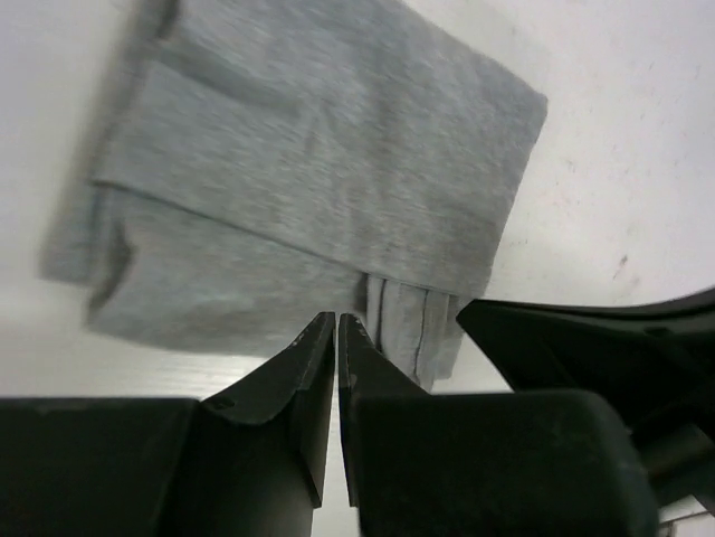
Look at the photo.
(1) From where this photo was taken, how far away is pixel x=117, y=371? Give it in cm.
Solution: 19.2
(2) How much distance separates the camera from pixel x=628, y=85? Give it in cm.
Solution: 34.0
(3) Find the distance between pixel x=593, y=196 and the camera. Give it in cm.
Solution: 34.0
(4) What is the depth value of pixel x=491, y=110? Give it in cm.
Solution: 22.9
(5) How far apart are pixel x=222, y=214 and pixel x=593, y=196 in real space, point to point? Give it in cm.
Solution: 29.2
